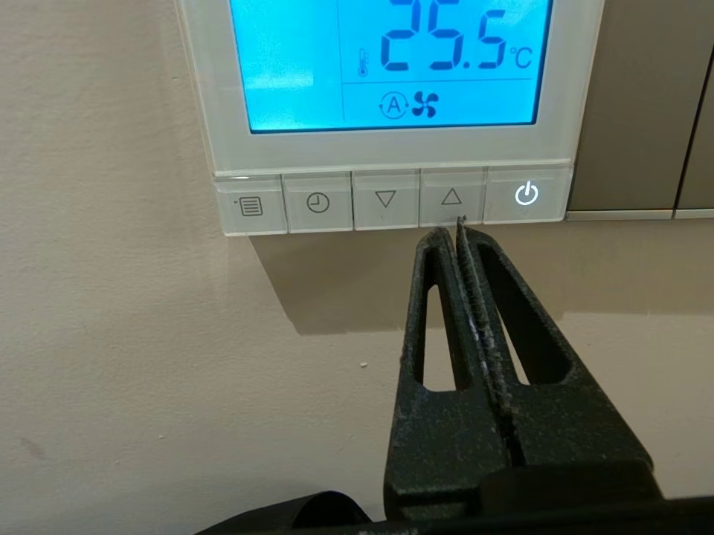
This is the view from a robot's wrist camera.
<question>Give me the range from the camera to the screen at (297, 67). Tell me briefly.</question>
<answer>10.1 centimetres, roughly.</answer>
<question>what depth is the buttons at (319, 203) at
Tell me briefly.</question>
<answer>About 11.5 centimetres.</answer>
<question>Camera distance of the up-arrow button at (451, 197)? Tell me briefly.</question>
<answer>Around 11.5 centimetres.</answer>
<question>Calculate the distance from the up-arrow button at (451, 197) to the power symbol at (526, 195). Tell me briefly.</question>
<answer>Somewhere around 1.9 centimetres.</answer>
